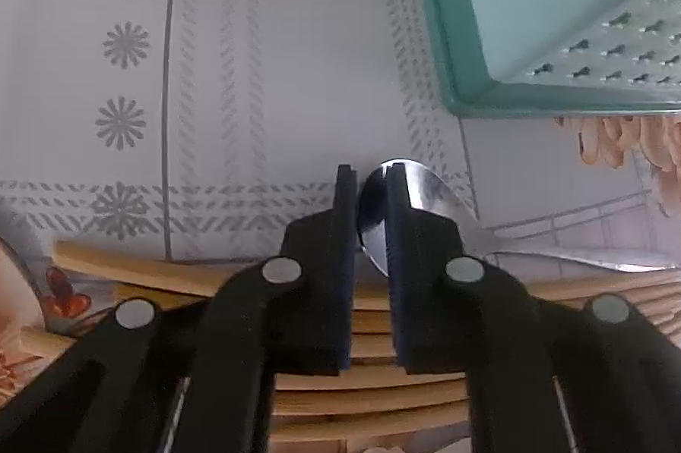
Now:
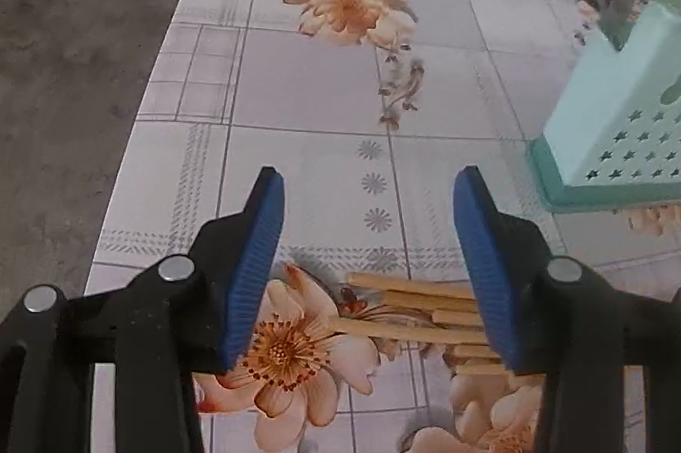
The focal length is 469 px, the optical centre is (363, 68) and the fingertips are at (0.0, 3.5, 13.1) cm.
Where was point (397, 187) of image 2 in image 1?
[169, 51]
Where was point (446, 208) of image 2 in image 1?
[257, 100]
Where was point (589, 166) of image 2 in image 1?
[544, 57]
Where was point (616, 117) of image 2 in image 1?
out of view
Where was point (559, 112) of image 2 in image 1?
out of view
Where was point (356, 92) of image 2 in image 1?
out of view
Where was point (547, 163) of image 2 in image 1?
[462, 26]
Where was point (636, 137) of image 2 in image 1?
[643, 26]
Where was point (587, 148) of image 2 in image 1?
[550, 28]
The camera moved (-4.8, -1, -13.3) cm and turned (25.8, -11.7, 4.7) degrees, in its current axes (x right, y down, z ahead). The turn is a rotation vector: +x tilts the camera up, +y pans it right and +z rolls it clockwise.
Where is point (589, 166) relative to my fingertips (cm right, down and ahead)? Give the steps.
Match in image 1: (544, 57)
Lens distortion: too large to triangulate
Depth ≈ 23.8 cm
Right of the camera ≈ 12.7 cm
Down from the camera ≈ 5.5 cm
From the fingertips = (right, down, depth) - fingertips = (12.7, 5.5, 23.8) - (0.0, 3.5, 13.1) = (12.7, 2.0, 10.7) cm
Would closing now pinch that exact spot? no
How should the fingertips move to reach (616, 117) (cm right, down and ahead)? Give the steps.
Match in image 1: out of view, so can't triangulate
Depth ≈ 21.3 cm
Right of the camera ≈ 12.9 cm
Down from the camera ≈ 2.5 cm
From the fingertips = (right, down, depth) - fingertips = (12.9, 2.5, 21.3) - (0.0, 3.5, 13.1) = (12.9, -1.0, 8.2) cm
Would closing now pinch that exact spot? no
